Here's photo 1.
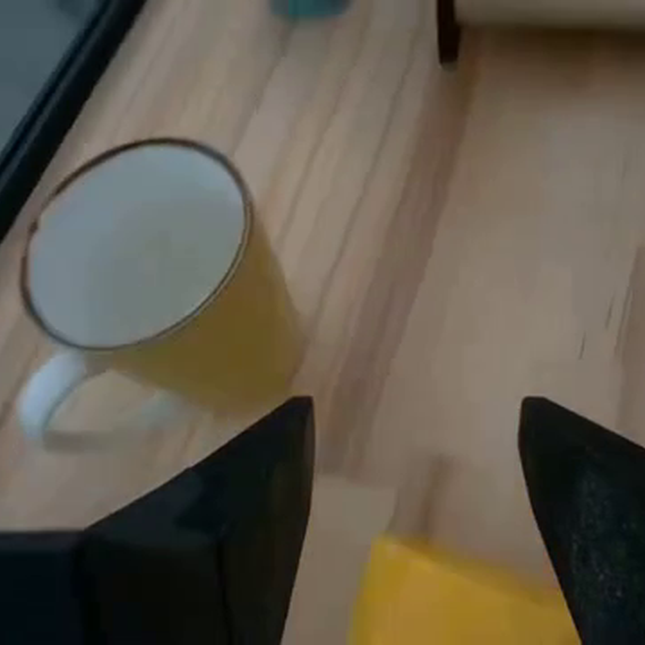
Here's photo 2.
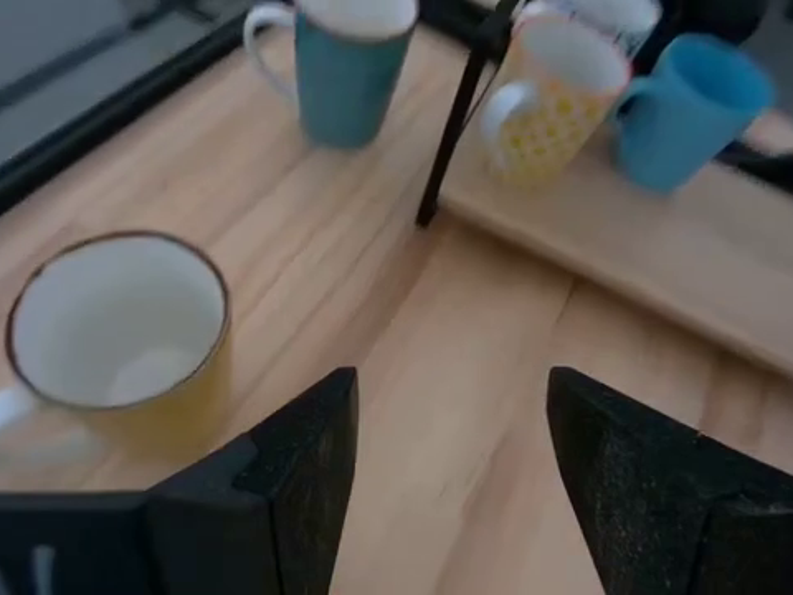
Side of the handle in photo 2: left.
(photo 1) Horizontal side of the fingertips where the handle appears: left
